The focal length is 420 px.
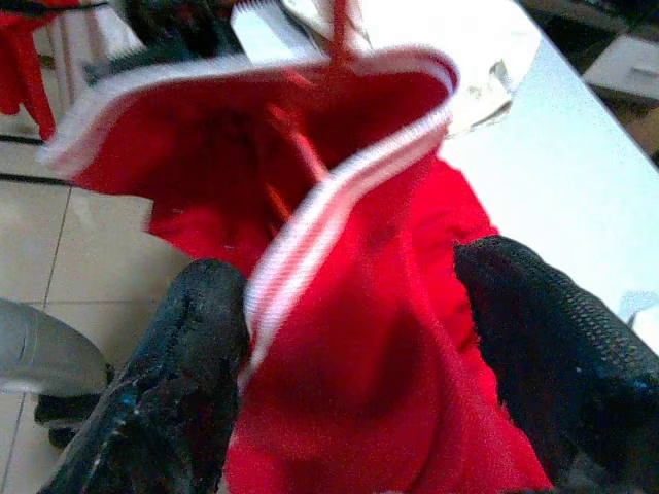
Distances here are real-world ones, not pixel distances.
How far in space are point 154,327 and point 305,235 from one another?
0.031m

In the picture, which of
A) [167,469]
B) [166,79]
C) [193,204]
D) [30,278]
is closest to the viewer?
[167,469]

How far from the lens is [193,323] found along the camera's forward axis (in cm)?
7.0

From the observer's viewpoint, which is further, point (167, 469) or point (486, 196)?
point (486, 196)

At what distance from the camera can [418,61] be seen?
0.376 ft

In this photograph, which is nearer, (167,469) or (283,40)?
(167,469)

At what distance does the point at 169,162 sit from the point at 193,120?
0.074 feet

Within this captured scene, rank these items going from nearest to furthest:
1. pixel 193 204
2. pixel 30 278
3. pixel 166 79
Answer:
1. pixel 166 79
2. pixel 193 204
3. pixel 30 278

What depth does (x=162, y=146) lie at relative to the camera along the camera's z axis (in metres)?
0.146

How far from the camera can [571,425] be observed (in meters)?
0.062

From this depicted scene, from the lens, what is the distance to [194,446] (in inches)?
2.43

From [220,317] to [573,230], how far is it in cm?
52.0

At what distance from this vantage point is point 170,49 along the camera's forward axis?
7.57 inches

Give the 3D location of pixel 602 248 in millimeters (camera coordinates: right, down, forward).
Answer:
(320, 9, 491)

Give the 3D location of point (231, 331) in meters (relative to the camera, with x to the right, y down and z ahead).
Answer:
(-0.018, 0.016, 0.074)

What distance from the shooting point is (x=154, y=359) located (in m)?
0.062

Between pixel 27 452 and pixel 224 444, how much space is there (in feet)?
2.987

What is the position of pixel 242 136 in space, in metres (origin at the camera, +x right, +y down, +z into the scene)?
(-0.032, -0.037, 0.146)

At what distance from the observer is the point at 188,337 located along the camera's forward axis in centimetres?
6.7

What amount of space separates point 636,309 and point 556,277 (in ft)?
1.553

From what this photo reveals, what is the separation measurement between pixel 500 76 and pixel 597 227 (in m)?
0.251

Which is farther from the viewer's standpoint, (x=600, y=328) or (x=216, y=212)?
(x=216, y=212)

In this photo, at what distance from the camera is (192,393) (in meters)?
0.061
